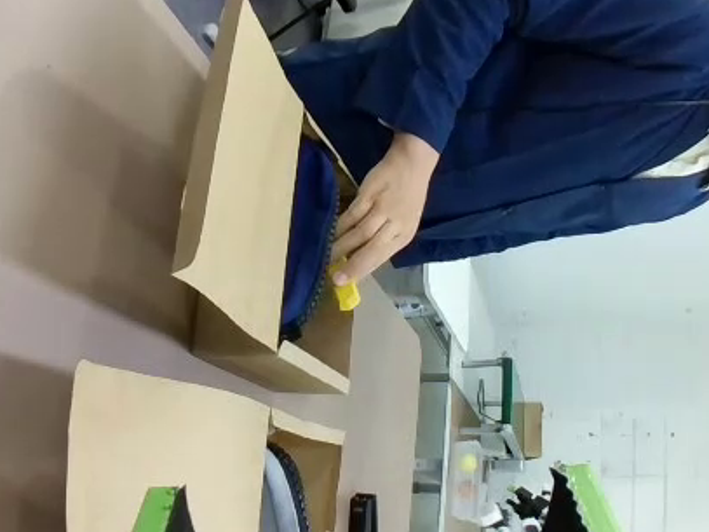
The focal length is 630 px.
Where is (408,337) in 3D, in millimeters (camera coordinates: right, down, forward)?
(105, 138, 1220)

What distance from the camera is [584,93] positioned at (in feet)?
2.264

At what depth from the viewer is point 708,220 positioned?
2849 mm

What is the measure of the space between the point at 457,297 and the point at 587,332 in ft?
6.905

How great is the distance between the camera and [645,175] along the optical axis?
74.5 cm

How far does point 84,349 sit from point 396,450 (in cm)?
80.0

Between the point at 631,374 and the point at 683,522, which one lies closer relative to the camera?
the point at 683,522

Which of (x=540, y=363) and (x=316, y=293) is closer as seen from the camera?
(x=316, y=293)

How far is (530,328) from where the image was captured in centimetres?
380.1

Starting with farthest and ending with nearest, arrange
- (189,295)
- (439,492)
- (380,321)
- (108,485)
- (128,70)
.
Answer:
(439,492) > (380,321) > (189,295) > (128,70) > (108,485)

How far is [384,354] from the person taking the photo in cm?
107.0

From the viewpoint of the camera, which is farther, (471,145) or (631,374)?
(631,374)

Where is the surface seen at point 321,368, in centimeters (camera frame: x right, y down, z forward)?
(-3.2, 9.8, 59.8)

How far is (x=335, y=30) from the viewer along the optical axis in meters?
2.486

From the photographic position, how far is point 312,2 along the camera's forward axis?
2.634 meters

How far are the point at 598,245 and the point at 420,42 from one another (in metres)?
2.836

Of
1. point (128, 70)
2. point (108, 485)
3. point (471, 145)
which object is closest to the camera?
point (108, 485)

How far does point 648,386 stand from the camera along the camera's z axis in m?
3.379

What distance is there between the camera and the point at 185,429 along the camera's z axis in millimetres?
396

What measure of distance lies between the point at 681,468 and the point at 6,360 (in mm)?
3607

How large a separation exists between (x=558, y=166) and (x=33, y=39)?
0.595m

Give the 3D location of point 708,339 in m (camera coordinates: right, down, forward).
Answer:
(2.117, 0.392, 3.361)

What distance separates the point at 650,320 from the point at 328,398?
329.1 centimetres
